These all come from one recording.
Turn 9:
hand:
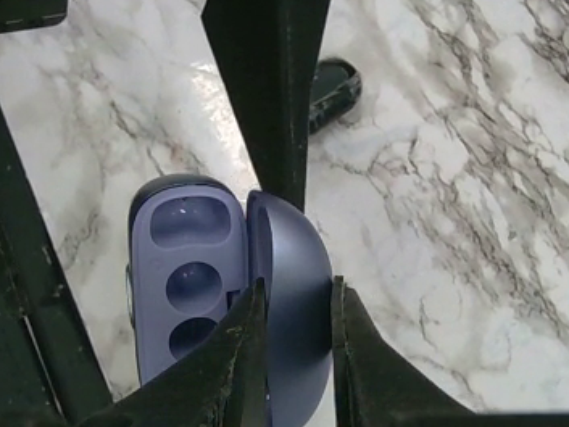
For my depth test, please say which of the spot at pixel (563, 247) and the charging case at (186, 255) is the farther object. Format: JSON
{"result": "spot at pixel (563, 247)"}
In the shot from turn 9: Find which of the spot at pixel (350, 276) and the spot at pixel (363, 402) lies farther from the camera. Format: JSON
{"result": "spot at pixel (350, 276)"}
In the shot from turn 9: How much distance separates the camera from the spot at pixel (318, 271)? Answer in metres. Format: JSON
{"result_m": 0.14}
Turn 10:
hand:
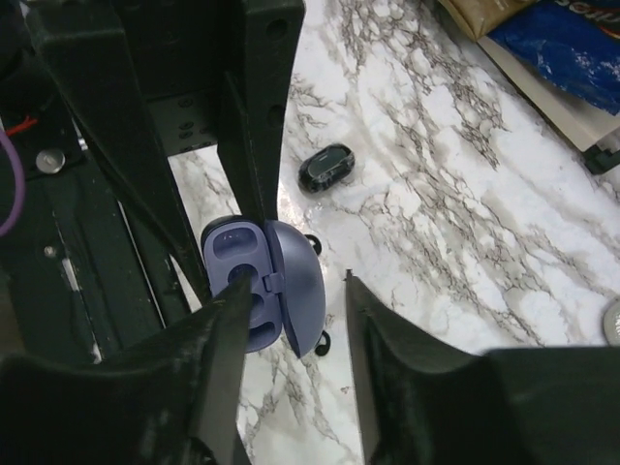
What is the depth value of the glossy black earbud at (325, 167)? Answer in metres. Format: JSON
{"result_m": 0.41}
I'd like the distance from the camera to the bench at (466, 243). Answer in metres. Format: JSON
{"result_m": 0.42}
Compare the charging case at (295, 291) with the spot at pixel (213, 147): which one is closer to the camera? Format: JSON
{"result": "charging case at (295, 291)"}
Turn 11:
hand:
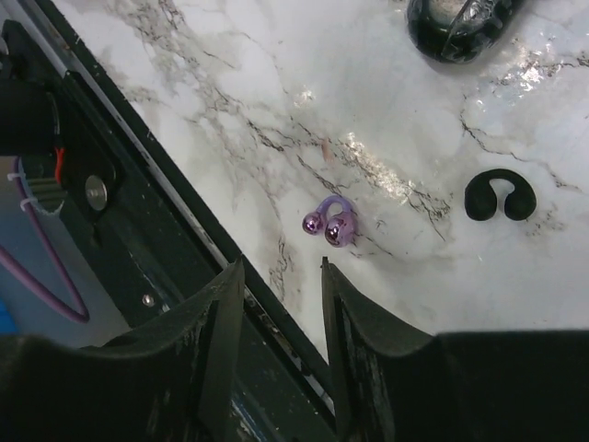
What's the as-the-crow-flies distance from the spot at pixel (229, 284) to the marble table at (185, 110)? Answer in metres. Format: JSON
{"result_m": 0.17}
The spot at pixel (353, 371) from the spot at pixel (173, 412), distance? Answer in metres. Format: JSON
{"result_m": 0.03}
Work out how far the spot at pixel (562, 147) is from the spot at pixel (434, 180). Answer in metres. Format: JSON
{"result_m": 0.05}
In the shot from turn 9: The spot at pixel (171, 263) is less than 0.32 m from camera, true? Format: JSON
{"result": true}
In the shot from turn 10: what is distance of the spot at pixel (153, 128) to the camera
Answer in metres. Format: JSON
{"result_m": 0.13}
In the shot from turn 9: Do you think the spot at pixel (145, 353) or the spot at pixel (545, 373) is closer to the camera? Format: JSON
{"result": "spot at pixel (145, 353)"}
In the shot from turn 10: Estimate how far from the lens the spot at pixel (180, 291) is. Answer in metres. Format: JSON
{"result_m": 0.39}
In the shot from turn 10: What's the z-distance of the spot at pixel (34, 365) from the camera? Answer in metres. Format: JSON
{"result_m": 0.04}
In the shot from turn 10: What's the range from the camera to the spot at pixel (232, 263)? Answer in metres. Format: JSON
{"result_m": 0.16}
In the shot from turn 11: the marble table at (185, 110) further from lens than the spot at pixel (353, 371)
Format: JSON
{"result": true}
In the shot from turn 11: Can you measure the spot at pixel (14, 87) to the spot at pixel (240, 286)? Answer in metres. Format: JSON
{"result_m": 0.28}
